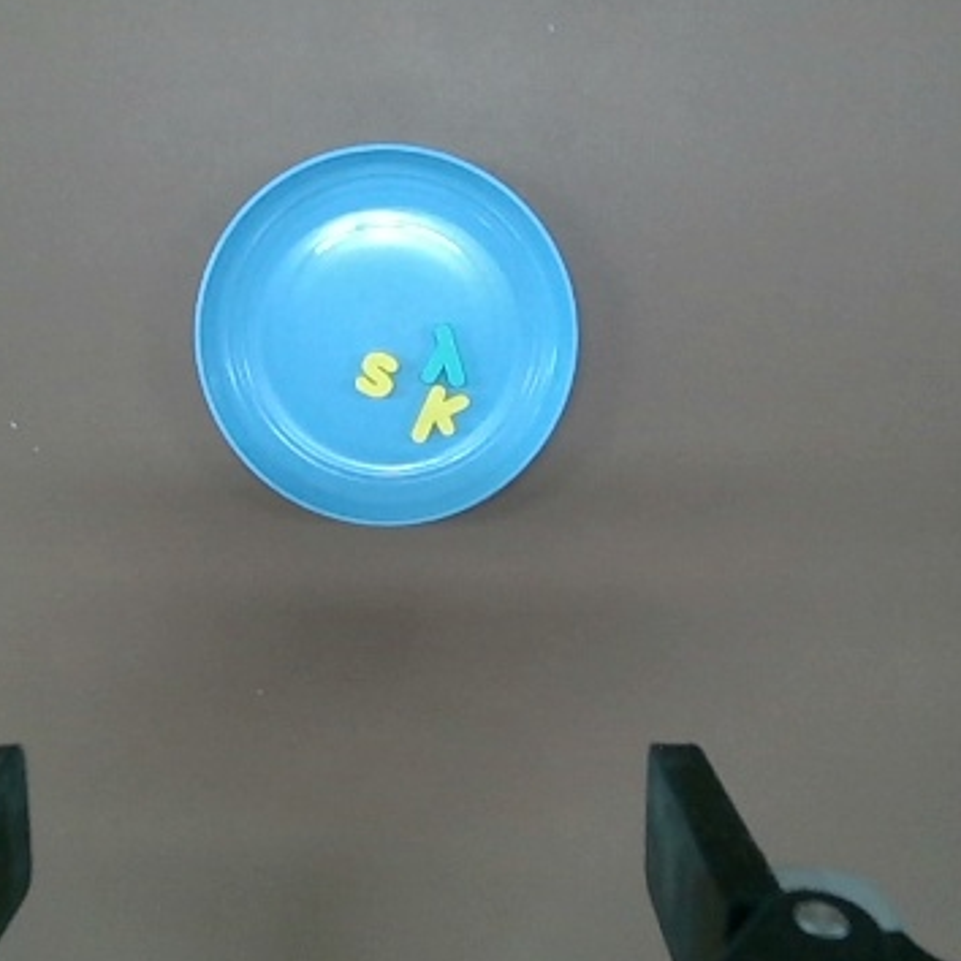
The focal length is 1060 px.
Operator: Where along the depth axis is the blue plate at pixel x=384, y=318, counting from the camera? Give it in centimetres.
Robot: 55.9 centimetres
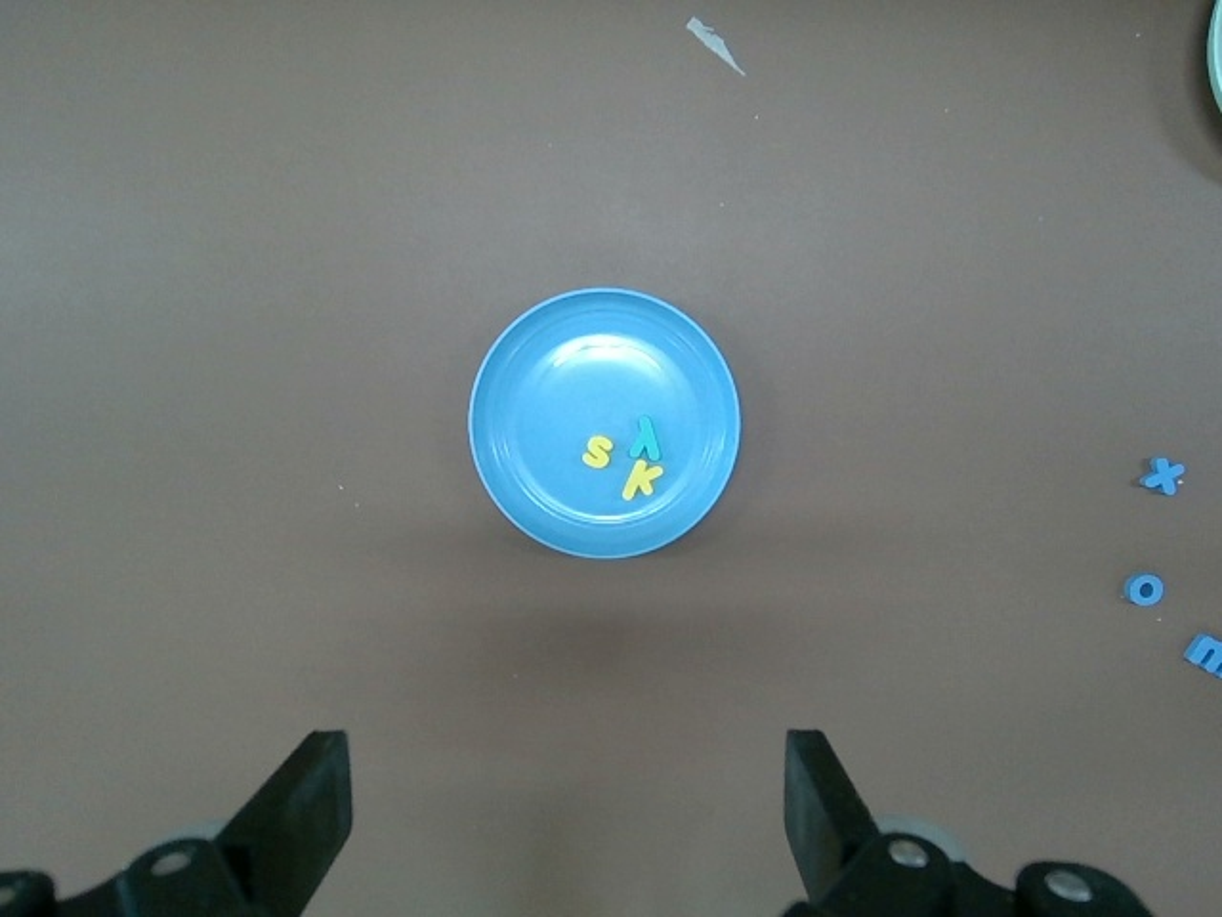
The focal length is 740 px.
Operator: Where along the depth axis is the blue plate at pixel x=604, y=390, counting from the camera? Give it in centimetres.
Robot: 55.3 centimetres
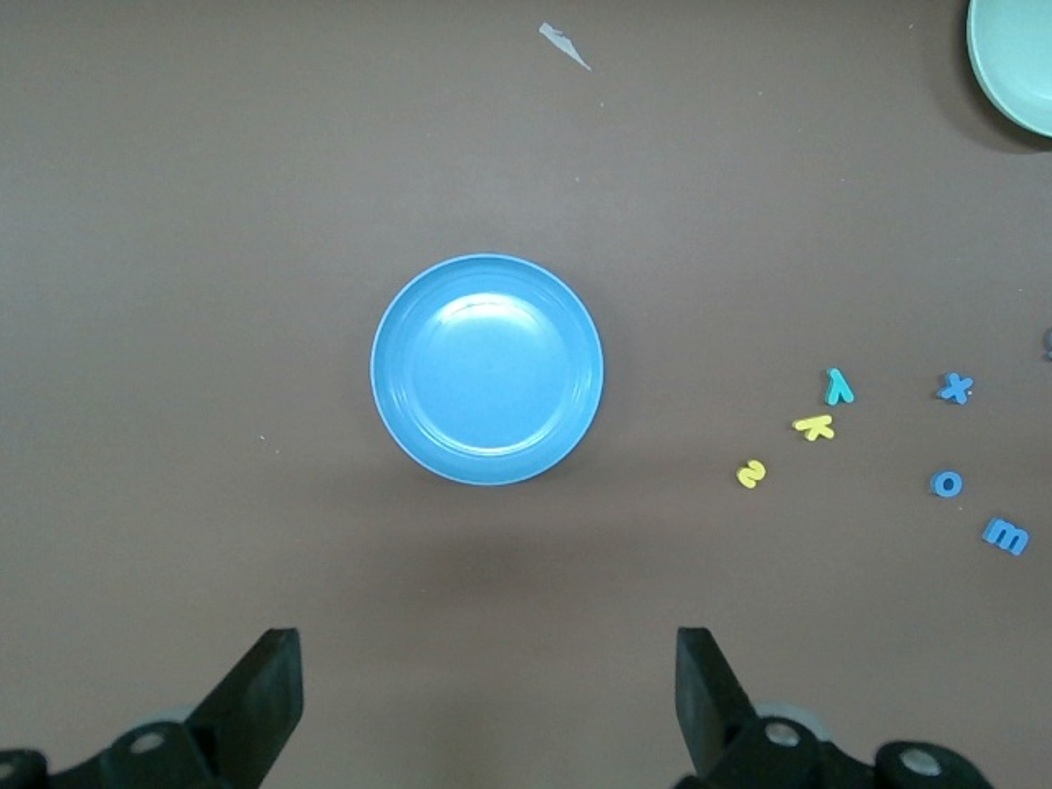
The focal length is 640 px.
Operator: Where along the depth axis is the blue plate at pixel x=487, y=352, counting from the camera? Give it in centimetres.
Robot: 55.8 centimetres
